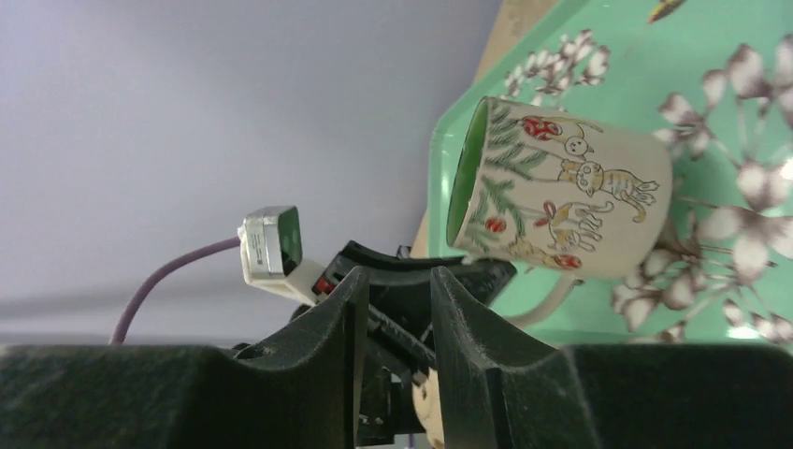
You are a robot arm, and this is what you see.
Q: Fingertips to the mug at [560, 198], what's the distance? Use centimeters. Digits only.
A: 11.8
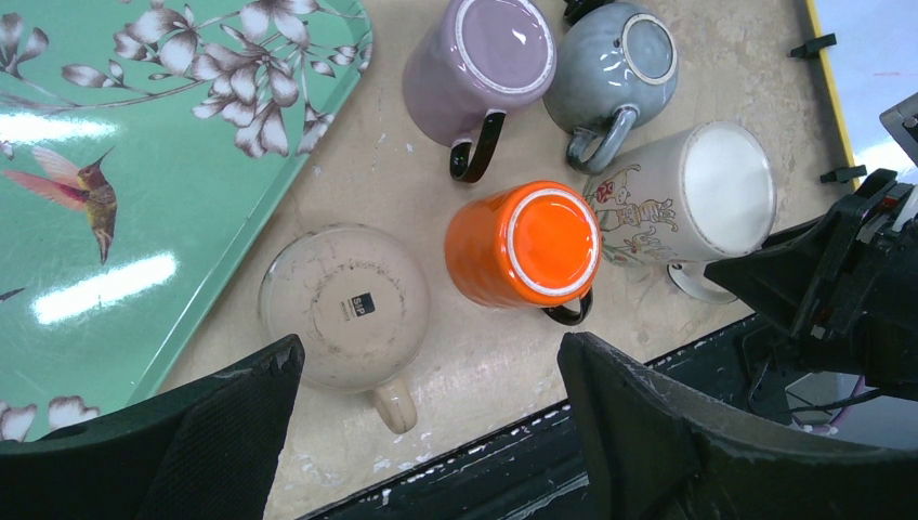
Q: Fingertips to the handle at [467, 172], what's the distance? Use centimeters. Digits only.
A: 20.5
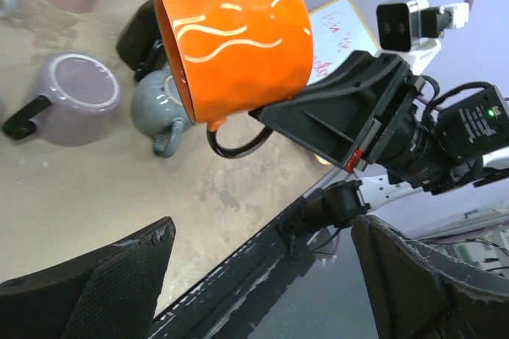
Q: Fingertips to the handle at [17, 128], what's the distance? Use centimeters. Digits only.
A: 33.7
